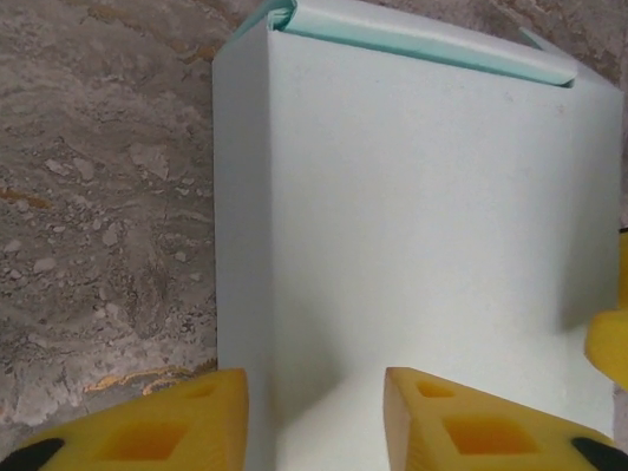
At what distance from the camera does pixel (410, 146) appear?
Around 0.108 m.
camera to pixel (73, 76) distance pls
Somewhere near 0.105 m.
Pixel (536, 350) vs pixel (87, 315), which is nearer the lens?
Pixel (87, 315) is closer to the camera.
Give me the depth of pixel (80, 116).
Pixel (80, 116) sits about 0.106 m away.
